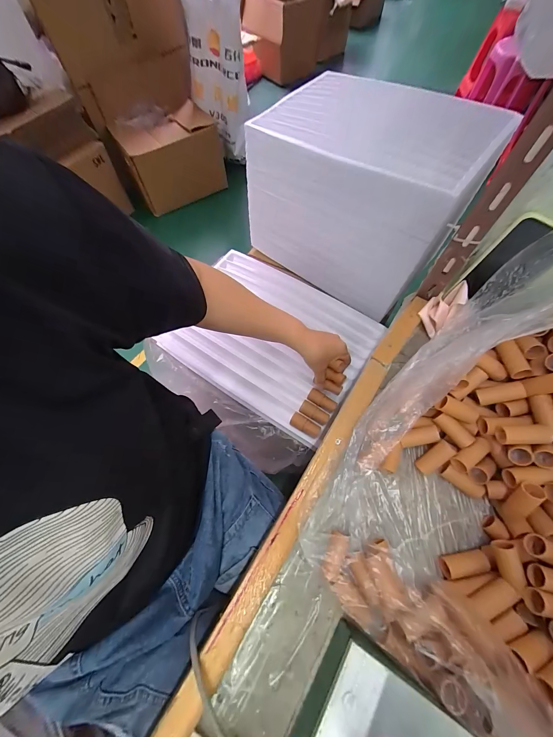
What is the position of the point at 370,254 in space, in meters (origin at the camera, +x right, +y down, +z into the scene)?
(0.207, -0.252, 0.620)

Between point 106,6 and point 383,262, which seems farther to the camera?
point 106,6

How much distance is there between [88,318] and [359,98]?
33.27 inches

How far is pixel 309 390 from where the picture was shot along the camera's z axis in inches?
22.07

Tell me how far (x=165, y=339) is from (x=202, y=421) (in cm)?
26.6

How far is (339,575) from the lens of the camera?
295 millimetres

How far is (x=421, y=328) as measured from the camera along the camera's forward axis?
0.44m

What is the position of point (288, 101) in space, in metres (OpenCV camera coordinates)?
(0.026, -0.597, 0.629)

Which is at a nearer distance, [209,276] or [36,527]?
[36,527]

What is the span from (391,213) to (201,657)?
67.6 centimetres

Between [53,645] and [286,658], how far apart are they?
0.687ft

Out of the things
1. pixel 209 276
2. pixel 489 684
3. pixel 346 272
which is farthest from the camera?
pixel 346 272

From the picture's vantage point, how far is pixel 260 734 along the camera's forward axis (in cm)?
26.3

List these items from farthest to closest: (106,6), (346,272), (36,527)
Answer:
1. (106,6)
2. (346,272)
3. (36,527)

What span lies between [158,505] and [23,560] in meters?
0.12

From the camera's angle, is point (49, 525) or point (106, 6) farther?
point (106, 6)

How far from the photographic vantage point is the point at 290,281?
69.1 cm

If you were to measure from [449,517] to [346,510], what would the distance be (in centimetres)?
12.5

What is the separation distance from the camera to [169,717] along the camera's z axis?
0.25 metres

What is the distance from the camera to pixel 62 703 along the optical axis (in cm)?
30.8

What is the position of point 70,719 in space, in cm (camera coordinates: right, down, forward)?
(-22.5, 38.3, 30.6)

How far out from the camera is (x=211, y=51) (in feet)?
4.19

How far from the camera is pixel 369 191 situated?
509 mm
